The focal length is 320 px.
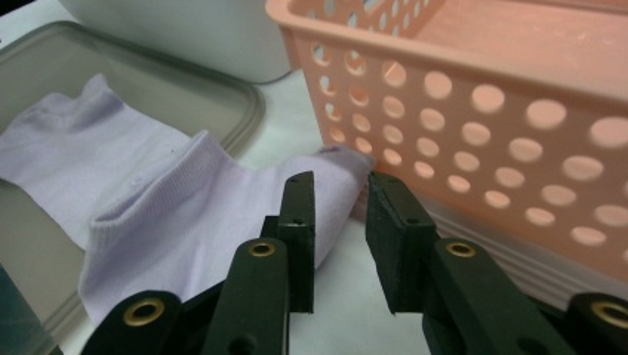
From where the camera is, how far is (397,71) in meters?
0.109

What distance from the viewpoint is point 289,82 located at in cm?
22.5

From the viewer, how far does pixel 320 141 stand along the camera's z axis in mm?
188

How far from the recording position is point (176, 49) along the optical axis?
9.65 inches

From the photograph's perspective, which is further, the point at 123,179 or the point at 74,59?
the point at 74,59

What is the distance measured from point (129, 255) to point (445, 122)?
0.391ft

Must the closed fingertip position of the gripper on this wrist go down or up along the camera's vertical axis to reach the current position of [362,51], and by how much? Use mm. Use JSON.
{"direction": "up", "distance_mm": 48}

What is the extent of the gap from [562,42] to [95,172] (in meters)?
0.300

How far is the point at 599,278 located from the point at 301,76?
0.192 metres

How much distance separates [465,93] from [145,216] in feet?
0.375

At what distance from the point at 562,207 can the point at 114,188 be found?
0.209m

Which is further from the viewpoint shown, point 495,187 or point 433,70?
point 495,187

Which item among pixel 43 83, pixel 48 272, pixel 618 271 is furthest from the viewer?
pixel 43 83

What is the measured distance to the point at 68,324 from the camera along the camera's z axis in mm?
146

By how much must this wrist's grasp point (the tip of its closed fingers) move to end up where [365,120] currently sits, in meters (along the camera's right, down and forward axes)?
(0.013, -0.031, 0.024)

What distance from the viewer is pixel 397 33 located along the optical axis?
20.3 cm

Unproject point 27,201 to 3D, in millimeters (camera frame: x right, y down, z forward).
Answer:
(-177, 15, 197)

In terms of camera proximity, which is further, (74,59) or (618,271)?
(74,59)

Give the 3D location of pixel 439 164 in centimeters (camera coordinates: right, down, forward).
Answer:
(5.1, -0.5, 12.9)

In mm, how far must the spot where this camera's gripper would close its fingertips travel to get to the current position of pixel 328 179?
12

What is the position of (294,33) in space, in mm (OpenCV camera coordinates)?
(-7, -53, 119)

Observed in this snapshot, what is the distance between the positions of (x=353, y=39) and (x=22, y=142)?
252mm

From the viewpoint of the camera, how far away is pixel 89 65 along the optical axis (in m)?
0.284

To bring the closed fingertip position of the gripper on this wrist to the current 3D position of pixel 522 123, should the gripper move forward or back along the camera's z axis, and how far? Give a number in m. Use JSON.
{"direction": "back", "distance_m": 0.020}

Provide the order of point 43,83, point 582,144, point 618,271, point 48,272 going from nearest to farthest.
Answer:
point 582,144 < point 618,271 < point 48,272 < point 43,83

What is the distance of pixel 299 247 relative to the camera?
0.068 metres

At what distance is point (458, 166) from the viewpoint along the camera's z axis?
123 mm
